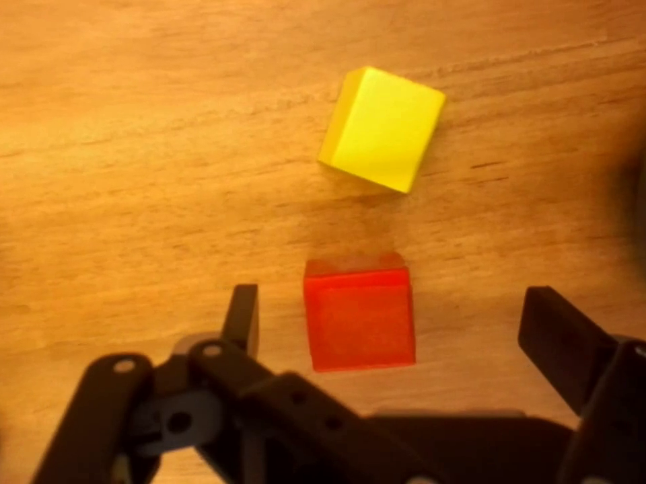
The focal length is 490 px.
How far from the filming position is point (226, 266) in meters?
0.200

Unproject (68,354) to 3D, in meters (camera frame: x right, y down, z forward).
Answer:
(-0.110, 0.049, 0.208)

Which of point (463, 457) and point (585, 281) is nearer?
point (463, 457)

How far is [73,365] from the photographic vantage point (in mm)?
209

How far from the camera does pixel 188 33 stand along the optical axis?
0.183 m

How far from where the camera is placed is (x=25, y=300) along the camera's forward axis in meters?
0.204

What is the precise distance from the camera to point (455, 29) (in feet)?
0.600

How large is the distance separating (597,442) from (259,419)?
5.6 centimetres

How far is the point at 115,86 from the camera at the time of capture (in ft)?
0.614

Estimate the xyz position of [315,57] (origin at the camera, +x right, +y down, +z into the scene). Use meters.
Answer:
(-0.003, -0.069, 0.185)

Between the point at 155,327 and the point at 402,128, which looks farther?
the point at 155,327

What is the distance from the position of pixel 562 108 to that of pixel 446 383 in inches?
4.58

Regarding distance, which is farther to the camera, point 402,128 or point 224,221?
point 224,221

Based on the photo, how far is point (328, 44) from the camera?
0.184 metres

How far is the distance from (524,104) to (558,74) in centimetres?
1.5

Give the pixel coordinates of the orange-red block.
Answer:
[363, 323]

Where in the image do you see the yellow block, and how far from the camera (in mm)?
(384, 131), 163 mm

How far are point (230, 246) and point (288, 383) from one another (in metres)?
0.111

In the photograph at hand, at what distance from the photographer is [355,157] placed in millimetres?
164
